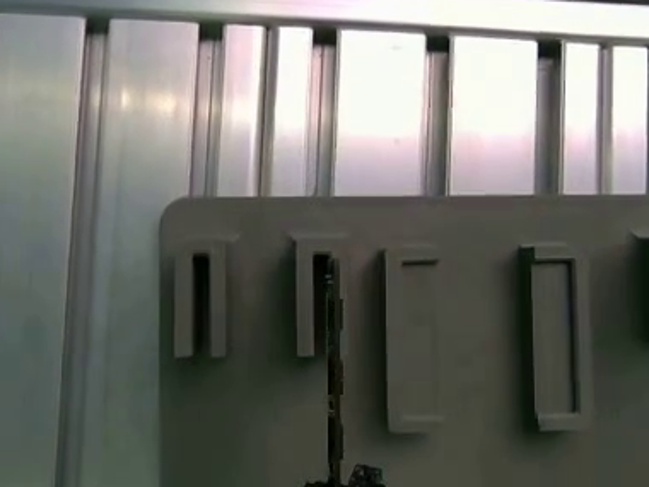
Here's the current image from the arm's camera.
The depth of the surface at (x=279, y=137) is 23.1 cm.
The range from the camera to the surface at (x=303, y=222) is 22.4 cm.
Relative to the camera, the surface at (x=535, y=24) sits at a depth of 23.8 cm.
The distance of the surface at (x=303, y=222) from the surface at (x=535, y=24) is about 10.8 cm.
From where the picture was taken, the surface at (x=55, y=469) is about 22.1 cm away.
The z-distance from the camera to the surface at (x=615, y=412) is 22.9 cm.
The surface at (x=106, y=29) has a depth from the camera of 22.8 cm.
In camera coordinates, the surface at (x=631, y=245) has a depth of 23.1 cm.
